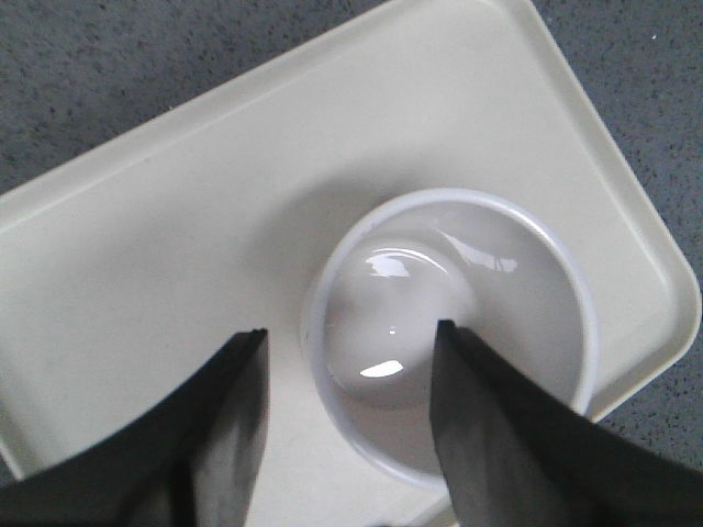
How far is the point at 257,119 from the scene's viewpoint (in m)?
0.25

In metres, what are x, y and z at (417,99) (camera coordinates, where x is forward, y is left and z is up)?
(0.269, -0.033, 0.070)

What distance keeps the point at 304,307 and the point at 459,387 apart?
0.491 feet

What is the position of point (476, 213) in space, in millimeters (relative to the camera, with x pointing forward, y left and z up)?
(193, -44, 9)

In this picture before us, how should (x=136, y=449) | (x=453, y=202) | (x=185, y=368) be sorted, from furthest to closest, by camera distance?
1. (x=185, y=368)
2. (x=453, y=202)
3. (x=136, y=449)

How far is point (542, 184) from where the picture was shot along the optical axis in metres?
0.28

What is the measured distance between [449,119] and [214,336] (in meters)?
0.15

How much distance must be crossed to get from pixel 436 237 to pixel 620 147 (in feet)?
0.41

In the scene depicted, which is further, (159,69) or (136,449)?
(159,69)

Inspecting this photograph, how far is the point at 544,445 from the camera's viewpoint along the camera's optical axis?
0.238ft

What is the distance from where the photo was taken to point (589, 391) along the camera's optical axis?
0.614 ft

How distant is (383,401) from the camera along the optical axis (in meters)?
0.24

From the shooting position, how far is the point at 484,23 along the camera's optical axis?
0.914 ft

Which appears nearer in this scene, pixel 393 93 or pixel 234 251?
pixel 234 251

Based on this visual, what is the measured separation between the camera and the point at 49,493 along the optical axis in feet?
0.20

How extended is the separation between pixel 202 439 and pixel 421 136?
21.5cm

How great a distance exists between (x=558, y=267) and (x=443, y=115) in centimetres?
11.1

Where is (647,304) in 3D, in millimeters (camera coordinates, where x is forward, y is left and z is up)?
(279, -151, -34)

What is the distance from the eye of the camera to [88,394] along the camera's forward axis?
0.745 ft

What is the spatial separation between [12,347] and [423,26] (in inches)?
9.32

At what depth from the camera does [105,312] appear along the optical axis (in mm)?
232

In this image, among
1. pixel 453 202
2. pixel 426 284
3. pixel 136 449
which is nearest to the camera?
pixel 136 449

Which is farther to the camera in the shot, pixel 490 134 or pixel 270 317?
pixel 490 134
